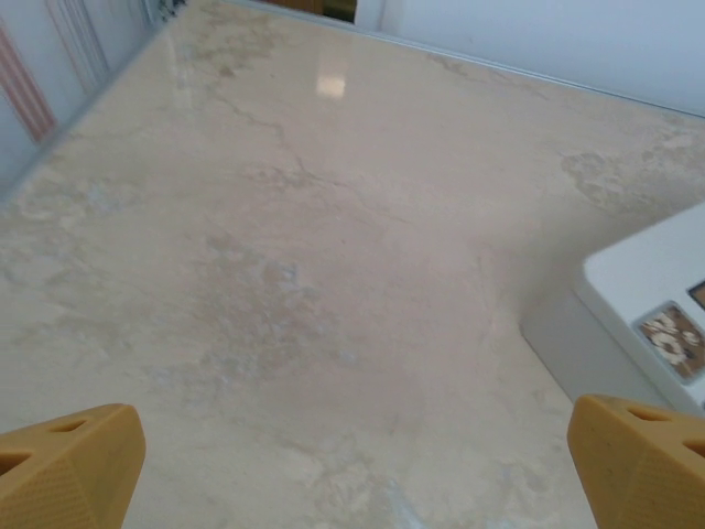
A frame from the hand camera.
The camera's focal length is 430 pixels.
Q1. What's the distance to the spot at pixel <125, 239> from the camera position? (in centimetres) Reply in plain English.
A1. Somewhere near 31.9 cm.

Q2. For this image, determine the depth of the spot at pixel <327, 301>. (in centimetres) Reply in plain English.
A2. I'd say 31.3 cm.

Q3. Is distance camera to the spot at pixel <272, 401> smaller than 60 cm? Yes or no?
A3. Yes

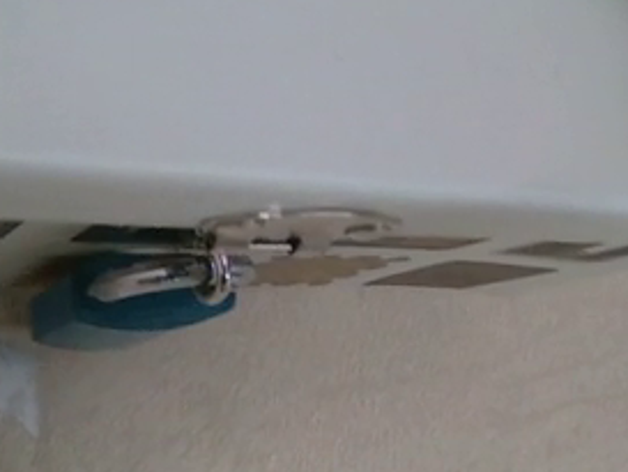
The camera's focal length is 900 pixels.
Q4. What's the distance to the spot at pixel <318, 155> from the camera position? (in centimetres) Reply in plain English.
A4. Somewhere near 8.1 cm.

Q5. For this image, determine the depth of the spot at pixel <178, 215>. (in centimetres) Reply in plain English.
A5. I'd say 8.3 cm.

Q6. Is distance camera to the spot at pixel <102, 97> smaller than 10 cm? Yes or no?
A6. Yes

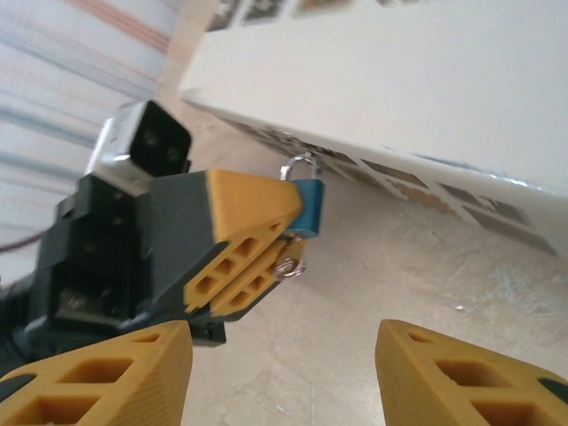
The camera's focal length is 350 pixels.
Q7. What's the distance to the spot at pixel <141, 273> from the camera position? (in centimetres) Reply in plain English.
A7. Somewhere near 14.9 cm.

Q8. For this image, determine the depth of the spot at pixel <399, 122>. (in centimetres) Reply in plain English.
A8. I'd say 10.5 cm.

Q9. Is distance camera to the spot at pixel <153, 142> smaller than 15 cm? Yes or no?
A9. No

